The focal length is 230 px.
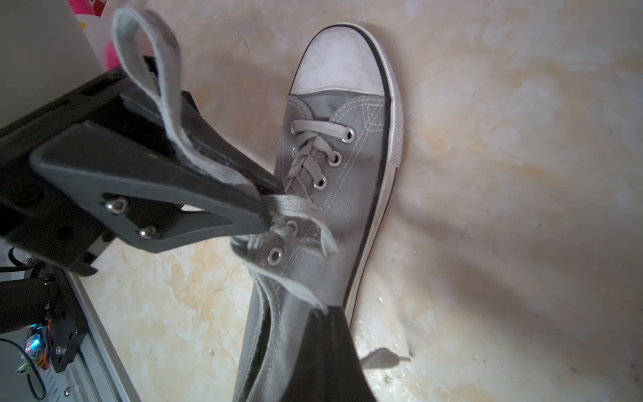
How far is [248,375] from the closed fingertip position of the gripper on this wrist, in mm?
66

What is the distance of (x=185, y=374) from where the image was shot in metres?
0.223

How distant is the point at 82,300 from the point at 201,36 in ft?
1.223

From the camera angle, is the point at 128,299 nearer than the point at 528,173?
No

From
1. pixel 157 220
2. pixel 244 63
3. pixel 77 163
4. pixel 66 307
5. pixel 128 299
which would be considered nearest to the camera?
pixel 77 163

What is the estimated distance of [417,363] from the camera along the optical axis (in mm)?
146

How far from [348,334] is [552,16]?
0.210 meters

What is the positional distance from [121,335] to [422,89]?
40.5cm

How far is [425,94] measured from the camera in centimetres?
16.4

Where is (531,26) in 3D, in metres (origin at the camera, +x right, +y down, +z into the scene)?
(0.134, -0.102, 0.143)

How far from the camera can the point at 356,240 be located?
0.451 ft

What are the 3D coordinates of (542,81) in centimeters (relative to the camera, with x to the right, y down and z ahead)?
(13.4, -6.7, 13.8)

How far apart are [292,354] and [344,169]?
10.2cm

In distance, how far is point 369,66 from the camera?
14.4cm

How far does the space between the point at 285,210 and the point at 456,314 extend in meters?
0.124

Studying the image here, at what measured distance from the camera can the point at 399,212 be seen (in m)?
0.161

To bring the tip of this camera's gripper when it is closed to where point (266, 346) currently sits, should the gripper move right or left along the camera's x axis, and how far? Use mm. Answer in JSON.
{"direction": "left", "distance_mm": 33}

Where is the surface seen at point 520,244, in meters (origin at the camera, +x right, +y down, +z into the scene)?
(0.116, 0.026, 0.132)

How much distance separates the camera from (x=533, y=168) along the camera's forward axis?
0.440 feet

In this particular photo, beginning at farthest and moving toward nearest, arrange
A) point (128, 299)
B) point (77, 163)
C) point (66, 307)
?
point (66, 307)
point (128, 299)
point (77, 163)

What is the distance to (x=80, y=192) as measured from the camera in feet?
0.301

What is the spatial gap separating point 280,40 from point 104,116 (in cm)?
18.3

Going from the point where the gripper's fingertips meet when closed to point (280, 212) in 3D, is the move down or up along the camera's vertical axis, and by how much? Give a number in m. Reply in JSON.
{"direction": "up", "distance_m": 0.044}

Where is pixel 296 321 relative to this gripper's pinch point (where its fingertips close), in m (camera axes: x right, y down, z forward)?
(-0.016, 0.014, 0.031)

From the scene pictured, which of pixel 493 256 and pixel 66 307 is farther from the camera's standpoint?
pixel 66 307

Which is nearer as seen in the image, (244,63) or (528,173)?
(528,173)

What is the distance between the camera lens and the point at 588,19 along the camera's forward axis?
0.133 metres
